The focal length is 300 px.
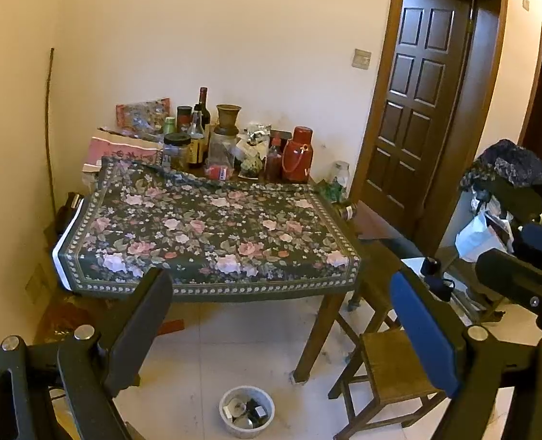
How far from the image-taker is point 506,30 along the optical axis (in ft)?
3.545

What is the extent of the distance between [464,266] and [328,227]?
1.411 meters

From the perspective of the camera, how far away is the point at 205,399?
3.267 ft

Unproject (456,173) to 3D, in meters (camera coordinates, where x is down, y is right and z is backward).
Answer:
(-0.286, 1.235, -1.674)

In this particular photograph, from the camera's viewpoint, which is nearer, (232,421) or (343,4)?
(232,421)

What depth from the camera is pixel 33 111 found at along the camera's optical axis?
0.885 m

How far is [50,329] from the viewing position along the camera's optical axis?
2.961ft

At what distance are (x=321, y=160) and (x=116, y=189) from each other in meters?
0.959

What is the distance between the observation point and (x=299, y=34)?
1.057m

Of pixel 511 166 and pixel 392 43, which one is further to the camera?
pixel 511 166

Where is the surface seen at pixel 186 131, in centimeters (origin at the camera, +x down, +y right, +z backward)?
(-32.8, -31.9, -104.1)

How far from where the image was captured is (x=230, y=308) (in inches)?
56.69

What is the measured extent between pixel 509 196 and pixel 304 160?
4.243 feet

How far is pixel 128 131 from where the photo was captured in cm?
100.1

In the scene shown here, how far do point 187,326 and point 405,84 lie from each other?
2199 mm

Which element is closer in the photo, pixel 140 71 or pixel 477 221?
pixel 140 71

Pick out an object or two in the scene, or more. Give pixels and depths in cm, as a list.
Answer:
- red thermos (298, 156): 98.5 cm
- white bowl (246, 411): 90.1 cm
- table (208, 227): 74.9 cm
- clothes-laden rack (507, 180): 134.9 cm
- wooden stool (386, 372): 72.5 cm
- small red packet (216, 171): 94.6 cm

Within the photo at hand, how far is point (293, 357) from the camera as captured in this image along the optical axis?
4.052 feet
